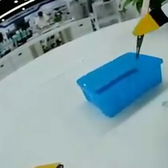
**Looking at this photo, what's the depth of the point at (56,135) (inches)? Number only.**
12

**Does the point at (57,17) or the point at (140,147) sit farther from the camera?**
point at (57,17)

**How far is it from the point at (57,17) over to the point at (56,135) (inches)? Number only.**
222

